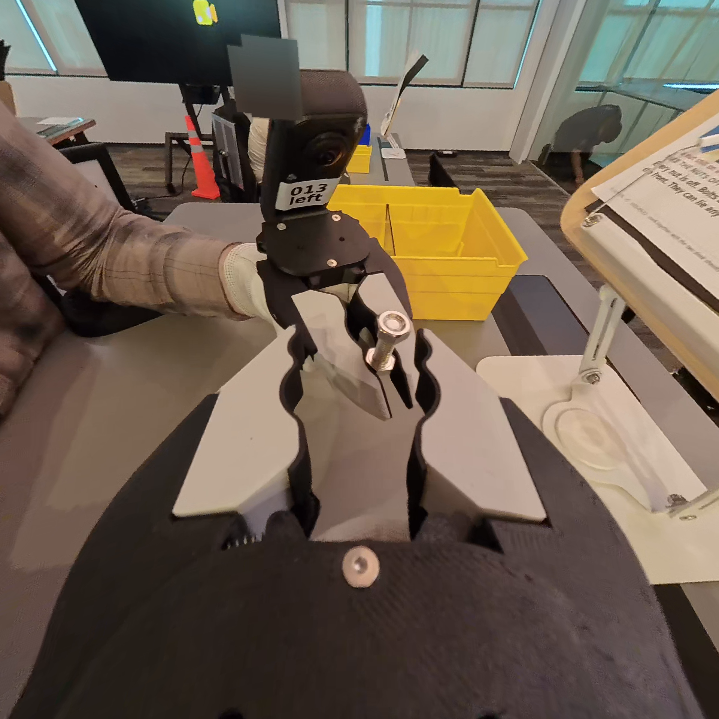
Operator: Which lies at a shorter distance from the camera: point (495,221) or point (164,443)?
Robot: Point (164,443).
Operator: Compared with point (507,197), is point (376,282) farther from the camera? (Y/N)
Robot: N.
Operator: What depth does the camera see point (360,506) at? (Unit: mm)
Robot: 259 millimeters.
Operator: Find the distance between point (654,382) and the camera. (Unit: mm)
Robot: 356 millimeters.
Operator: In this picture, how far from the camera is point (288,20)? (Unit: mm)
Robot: 3556 millimeters.
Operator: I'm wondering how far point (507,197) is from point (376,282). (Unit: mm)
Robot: 4215 millimeters.
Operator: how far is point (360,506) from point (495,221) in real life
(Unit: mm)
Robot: 390 millimeters.
